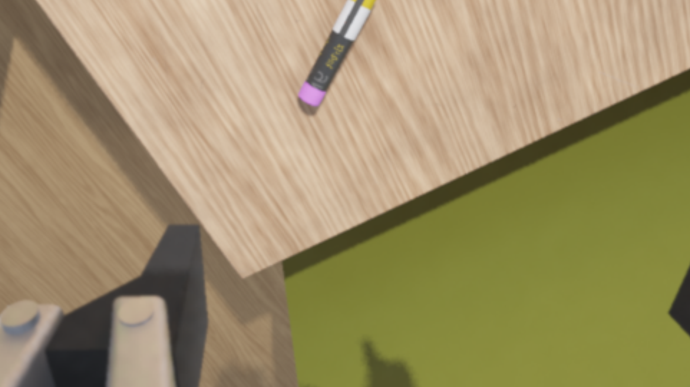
<question>Current distance from fingertips to the marker?
(a) 0.269 m
(b) 0.419 m</question>
<answer>a</answer>
<question>Identify whether point [126, 29] is left or right of the gripper in the image.
(a) right
(b) left</question>
<answer>b</answer>
<question>If the hand keeps moving straight where it points, how far until the fingertips are level with point [126, 29]?
(a) 0.412 m
(b) 0.275 m</question>
<answer>b</answer>
<question>I need to know whether point [323, 199] is less than 0.1 m from the hand's fingertips.
(a) No
(b) Yes</question>
<answer>a</answer>
<question>Could you tell me how far to the left or right point [316, 7] is from the fingers in m?</question>
<answer>0.002 m left</answer>
<question>Looking down the gripper's axis, how far ahead of the tips is point [316, 7]?
(a) 0.046 m
(b) 0.284 m
(c) 0.084 m
(d) 0.155 m</question>
<answer>b</answer>
